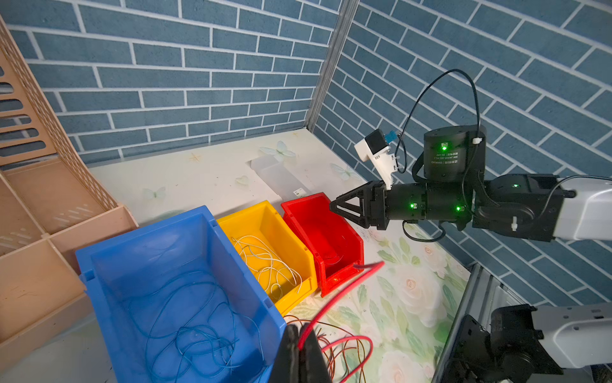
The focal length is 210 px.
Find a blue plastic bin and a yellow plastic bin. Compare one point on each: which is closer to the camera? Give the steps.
Blue plastic bin: pixel (160, 266), depth ≈ 33.2 cm
Yellow plastic bin: pixel (258, 221), depth ≈ 43.3 cm
Comparison: 33.2 < 43.3
Closer to the camera: blue plastic bin
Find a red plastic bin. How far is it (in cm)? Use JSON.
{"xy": [334, 244], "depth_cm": 48.6}
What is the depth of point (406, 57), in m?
0.579
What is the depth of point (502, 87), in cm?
47.2
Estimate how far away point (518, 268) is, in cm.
55.9
